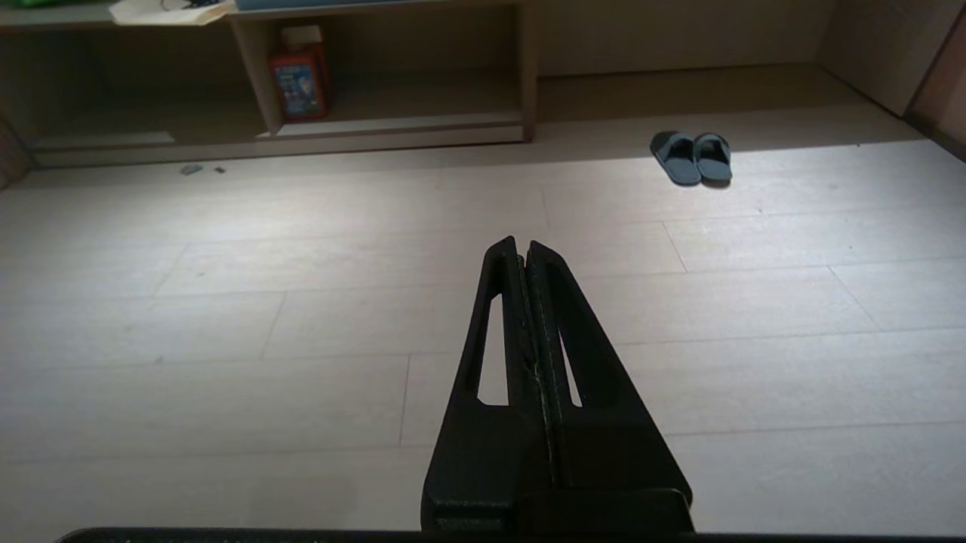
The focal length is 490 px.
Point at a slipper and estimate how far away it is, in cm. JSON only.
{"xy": [672, 144], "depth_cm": 139.8}
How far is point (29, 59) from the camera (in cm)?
153.7
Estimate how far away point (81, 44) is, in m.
1.731
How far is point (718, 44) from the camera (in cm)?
185.8
